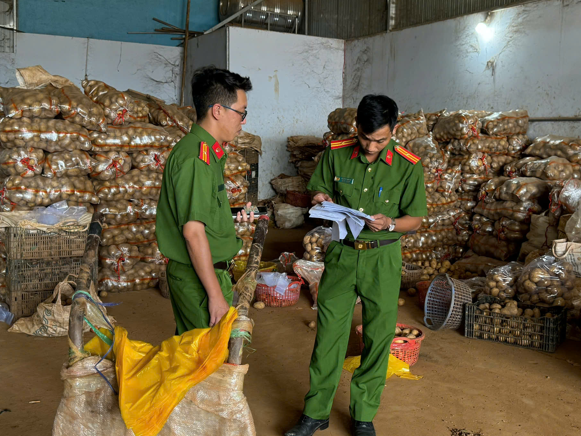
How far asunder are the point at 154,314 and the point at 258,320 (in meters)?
0.92

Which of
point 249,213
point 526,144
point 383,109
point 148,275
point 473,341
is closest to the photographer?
point 383,109

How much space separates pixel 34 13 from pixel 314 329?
890 cm

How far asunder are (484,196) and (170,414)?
18.5ft

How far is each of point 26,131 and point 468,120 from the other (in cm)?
457

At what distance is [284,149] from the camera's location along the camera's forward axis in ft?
35.4

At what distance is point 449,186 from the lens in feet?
22.0

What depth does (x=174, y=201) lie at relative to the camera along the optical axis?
7.56 feet

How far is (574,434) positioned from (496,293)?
1.88 meters

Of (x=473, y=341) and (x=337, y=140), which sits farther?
(x=473, y=341)

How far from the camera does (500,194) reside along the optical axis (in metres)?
6.39

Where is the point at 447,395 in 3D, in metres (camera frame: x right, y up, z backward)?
(1.00, -1.13, -3.67)

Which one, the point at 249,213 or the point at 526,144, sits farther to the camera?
the point at 526,144

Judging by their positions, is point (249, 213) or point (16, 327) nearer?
point (249, 213)

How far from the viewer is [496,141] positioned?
22.4ft

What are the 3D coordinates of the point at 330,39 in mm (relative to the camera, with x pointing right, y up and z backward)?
(738, 3324, -10705)

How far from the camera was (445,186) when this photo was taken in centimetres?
670

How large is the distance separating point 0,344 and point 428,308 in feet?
11.3

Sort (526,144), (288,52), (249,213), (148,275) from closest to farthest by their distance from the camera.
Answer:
1. (249,213)
2. (148,275)
3. (526,144)
4. (288,52)

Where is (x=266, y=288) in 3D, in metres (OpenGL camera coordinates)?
(-0.22, -0.66, -5.53)

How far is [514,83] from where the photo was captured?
7.45m

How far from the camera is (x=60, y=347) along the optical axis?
4.44m

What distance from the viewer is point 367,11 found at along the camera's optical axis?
10293 millimetres
